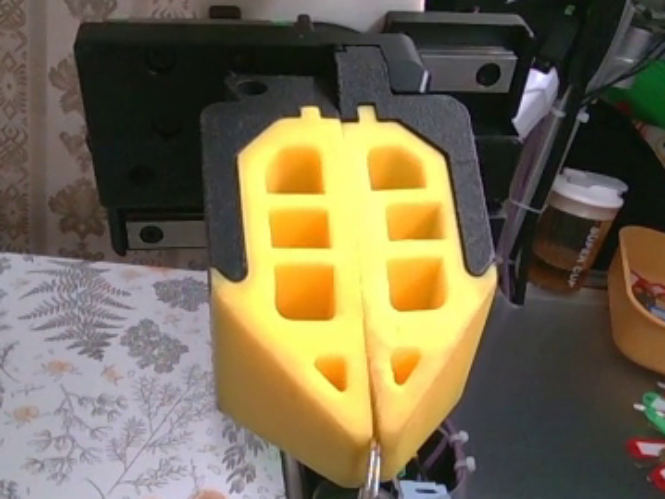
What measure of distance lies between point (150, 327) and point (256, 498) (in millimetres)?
212

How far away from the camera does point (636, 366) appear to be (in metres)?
0.772

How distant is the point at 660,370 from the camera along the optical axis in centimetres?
75.5

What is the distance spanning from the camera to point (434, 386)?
116 millimetres

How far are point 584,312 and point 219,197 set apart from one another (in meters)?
0.793

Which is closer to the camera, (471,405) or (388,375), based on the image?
(388,375)

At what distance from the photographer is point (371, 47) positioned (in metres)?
0.157

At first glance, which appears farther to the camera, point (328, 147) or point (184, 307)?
point (184, 307)

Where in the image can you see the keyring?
[369,486]

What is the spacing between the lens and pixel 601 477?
1.998 feet

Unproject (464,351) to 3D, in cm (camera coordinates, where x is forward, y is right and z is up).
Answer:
(12.4, 2.3, -1.8)

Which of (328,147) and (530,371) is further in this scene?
(530,371)

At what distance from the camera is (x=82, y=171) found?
0.747m

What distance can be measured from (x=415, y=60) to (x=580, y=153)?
3.821ft

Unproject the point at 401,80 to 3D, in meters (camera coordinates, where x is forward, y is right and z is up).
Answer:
(0.151, 0.014, 0.034)

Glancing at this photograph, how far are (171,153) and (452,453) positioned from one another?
0.488m

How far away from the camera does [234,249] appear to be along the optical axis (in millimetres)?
122

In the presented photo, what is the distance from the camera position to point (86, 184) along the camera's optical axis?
754 mm
